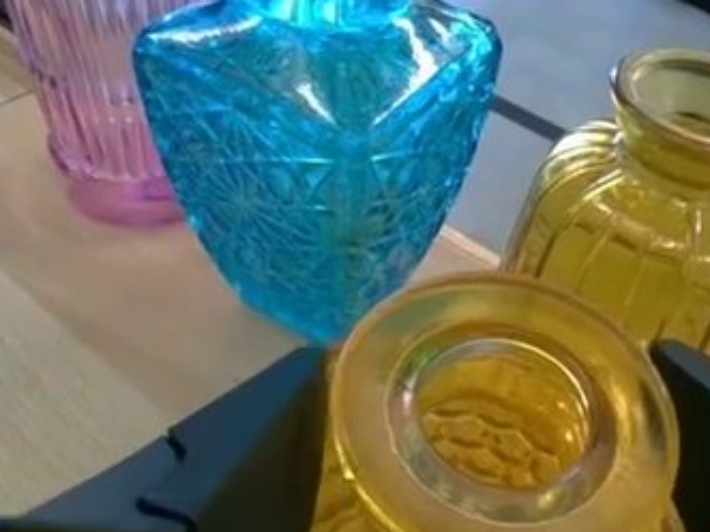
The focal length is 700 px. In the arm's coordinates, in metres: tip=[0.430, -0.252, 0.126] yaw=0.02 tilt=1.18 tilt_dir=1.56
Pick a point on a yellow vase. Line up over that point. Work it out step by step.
Yellow vase: at (498, 447)
Going straight down, the gripper lands at: (491, 371)
Error right in the image ≈ -0.001 m
Error up in the image ≈ -0.017 m
Image right, in the arm's axes = (cos(yaw), sin(yaw)) = (cos(0.02), sin(0.02)) = (1.000, 0.020)
Image up, in the arm's axes = (-sin(yaw), cos(yaw)) = (-0.020, 1.000)
Move = error right × image right + error up × image up = -0.001 × (1.000, 0.020) + (-0.017) × (-0.020, 1.000) = (-0.001, -0.017) m
New position = tip + move = (0.430, -0.252) + (-0.001, -0.017) = (0.429, -0.269) m
Length of the move = √((-0.001)² + (-0.017)²) = 0.017 m
Lined up before the move (within 0.02 m)? 0.017 < 0.02, so yes
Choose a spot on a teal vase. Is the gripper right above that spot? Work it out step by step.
Teal vase: at (318, 123)
Going straight down, the gripper lands at: (491, 371)
Error right in the image ≈ -0.033 m
Error up in the image ≈ 0.058 m
Image right, in the arm's axes = (cos(yaw), sin(yaw)) = (cos(0.02), sin(0.02)) = (1.000, 0.020)
Image up, in the arm's axes = (-sin(yaw), cos(yaw)) = (-0.020, 1.000)
Move = error right × image right + error up × image up = -0.033 × (1.000, 0.020) + 0.058 × (-0.020, 1.000) = (-0.034, 0.057) m
New position = tip + move = (0.430, -0.252) + (-0.034, 0.057) = (0.396, -0.195) m
Length of the move = √((-0.034)² + 0.057²) = 0.066 m
Lined up (within 0.02 m)? 0.066 ≥ 0.02, so no
